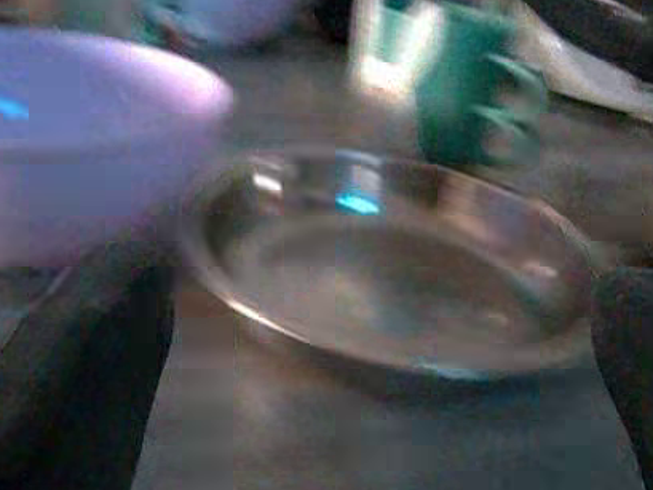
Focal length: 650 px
point (543, 442) camera depth ... 19.3 centimetres
camera range to point (436, 358) ... 21.8 centimetres
camera depth of point (502, 430) ... 19.5 centimetres
point (222, 181) z-depth ... 25.2 centimetres
point (23, 238) observed depth ... 20.1 centimetres
farthest of point (361, 436) and point (649, 438) ... point (361, 436)
